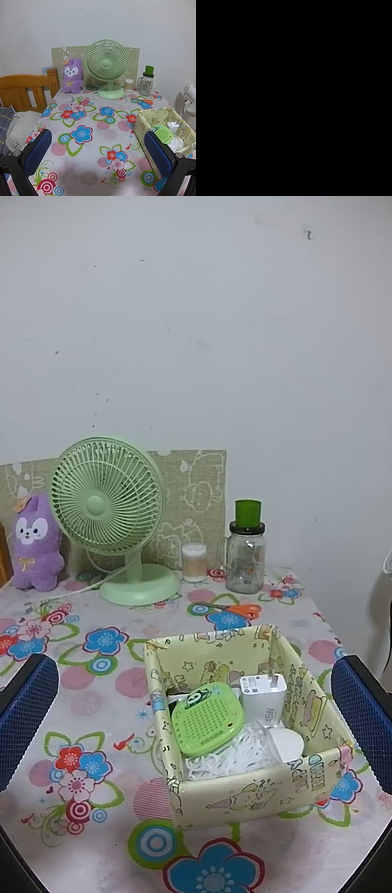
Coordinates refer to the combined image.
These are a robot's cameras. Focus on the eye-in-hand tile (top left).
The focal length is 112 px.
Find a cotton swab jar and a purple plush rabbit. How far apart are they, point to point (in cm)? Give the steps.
Cotton swab jar: pixel (128, 85), depth ≈ 69.3 cm
Purple plush rabbit: pixel (72, 76), depth ≈ 64.6 cm
Offset in the image plane ≈ 35.2 cm
Depth offset = 69.3 - 64.6 = 4.7 cm
Total distance = √(offset in the image plane² + depth offset²) = √(35.2² + 4.7²) = 35.5 cm
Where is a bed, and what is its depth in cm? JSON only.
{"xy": [16, 89], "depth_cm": 74.1}
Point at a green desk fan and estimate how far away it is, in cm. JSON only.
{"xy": [108, 69], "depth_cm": 51.0}
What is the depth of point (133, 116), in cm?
48.7
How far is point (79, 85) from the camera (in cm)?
67.2
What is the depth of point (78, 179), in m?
0.24
